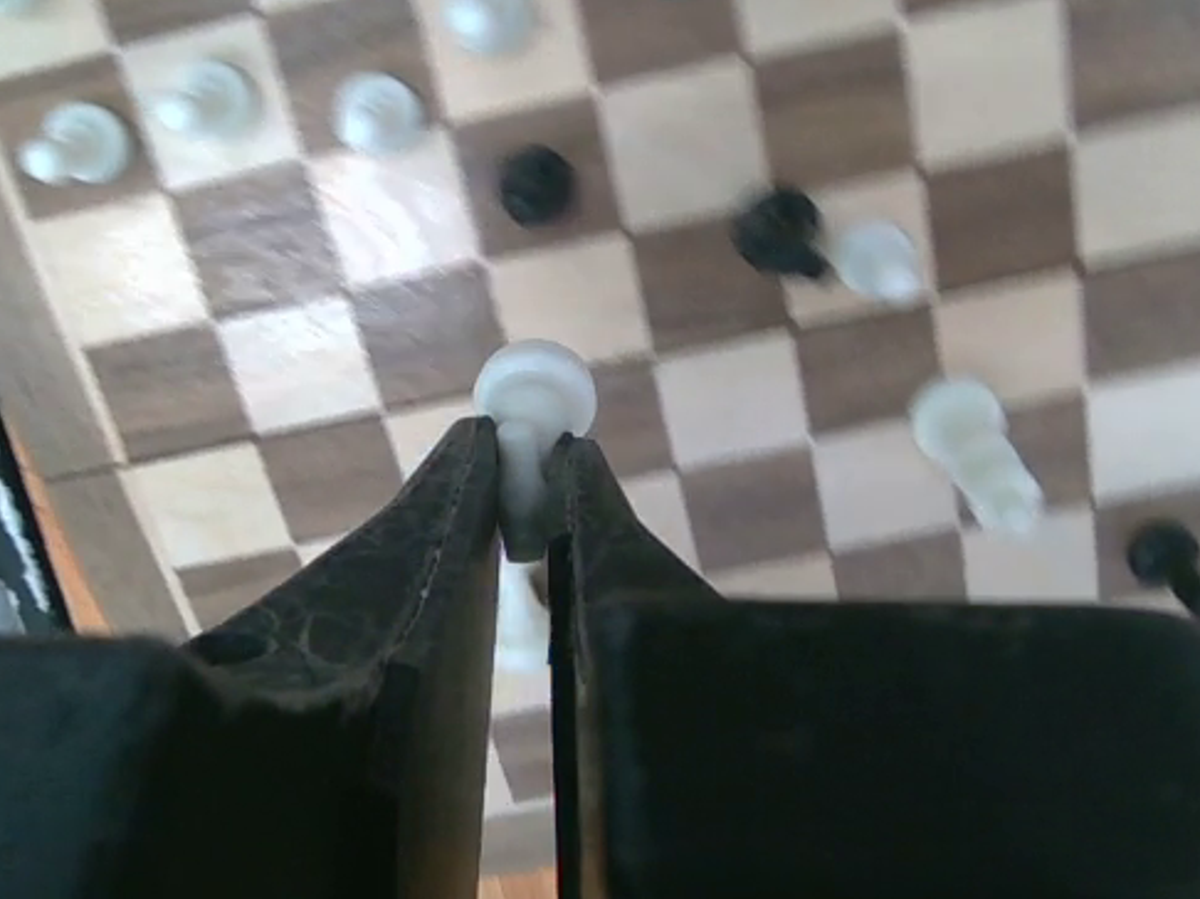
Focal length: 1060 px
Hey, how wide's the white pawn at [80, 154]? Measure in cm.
~2.0cm.
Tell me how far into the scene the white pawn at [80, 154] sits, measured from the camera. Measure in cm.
~21.2cm.
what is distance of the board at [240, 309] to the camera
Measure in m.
~0.230m.
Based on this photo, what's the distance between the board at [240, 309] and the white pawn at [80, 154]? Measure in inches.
~1.8in.
